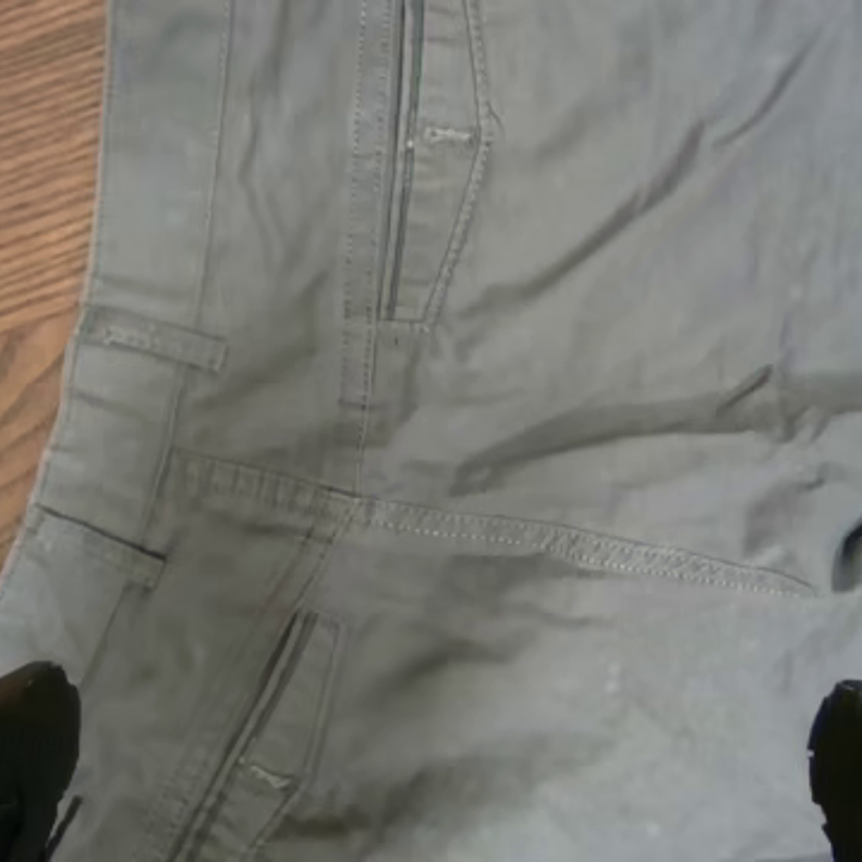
The gripper, to aim squarely at the back pocket @ [439, 106], must move in the image up.
Along where the gripper points, the separation between its tips and the back pocket @ [439, 106] is 0.23 m.
